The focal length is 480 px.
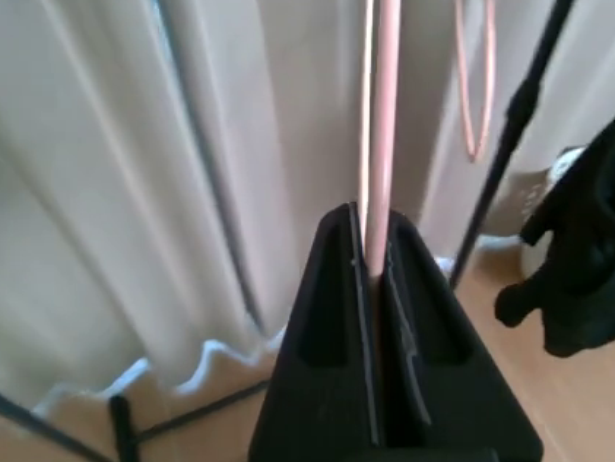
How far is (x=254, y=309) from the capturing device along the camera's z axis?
1072 millimetres

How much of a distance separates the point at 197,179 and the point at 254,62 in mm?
192

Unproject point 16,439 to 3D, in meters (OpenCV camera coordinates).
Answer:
(-0.708, 0.509, 1.169)

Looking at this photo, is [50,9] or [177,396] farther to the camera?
[177,396]

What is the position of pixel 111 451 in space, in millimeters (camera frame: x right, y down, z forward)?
(-459, 519, 1119)

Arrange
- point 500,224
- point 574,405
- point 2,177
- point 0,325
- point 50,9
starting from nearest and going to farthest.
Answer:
point 50,9 < point 2,177 < point 0,325 < point 574,405 < point 500,224

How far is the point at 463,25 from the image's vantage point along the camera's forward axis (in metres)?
0.669

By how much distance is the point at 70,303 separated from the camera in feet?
2.978

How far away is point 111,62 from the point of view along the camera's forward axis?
0.580 metres

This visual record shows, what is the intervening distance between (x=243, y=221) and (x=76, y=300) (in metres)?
0.367

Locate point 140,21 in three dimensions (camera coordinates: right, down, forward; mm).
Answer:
(-183, -231, 537)

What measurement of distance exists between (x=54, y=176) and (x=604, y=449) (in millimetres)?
1232

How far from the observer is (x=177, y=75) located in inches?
23.46

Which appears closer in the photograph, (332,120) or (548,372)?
(332,120)

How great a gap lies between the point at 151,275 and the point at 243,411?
0.456 metres

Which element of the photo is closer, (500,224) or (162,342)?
(162,342)

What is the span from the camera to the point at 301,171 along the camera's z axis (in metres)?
0.875

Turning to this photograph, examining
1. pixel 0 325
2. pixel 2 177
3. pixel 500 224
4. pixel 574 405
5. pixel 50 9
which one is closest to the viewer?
pixel 50 9

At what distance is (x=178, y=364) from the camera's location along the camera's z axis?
3.753ft

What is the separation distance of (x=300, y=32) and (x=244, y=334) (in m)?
0.730

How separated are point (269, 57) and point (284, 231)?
386mm

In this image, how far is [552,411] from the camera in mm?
1094

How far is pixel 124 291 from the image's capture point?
874 mm
